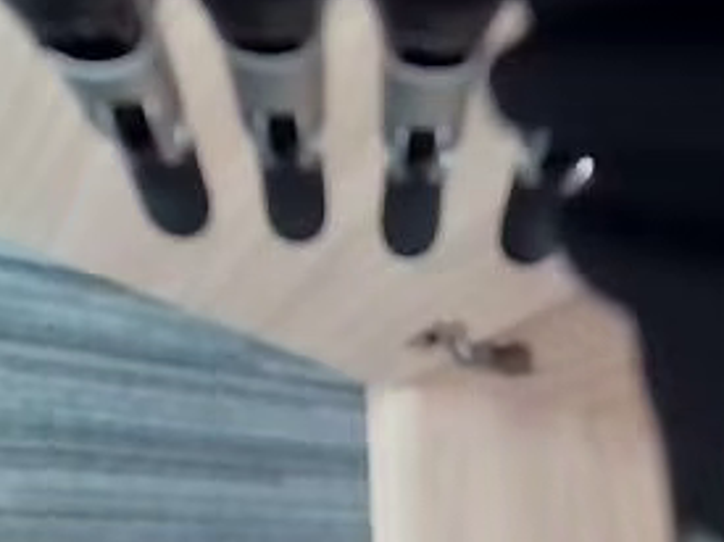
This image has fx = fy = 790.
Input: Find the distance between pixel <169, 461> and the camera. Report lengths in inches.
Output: Approximately 24.1 in.
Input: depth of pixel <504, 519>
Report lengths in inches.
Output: Somewhere near 26.5 in.
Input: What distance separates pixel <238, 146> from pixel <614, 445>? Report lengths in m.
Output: About 0.518 m.
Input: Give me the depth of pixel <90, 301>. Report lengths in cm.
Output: Close to 63.6 cm.
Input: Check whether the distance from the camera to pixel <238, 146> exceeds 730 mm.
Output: no
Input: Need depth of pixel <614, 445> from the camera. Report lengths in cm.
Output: 76.7 cm, roughly.
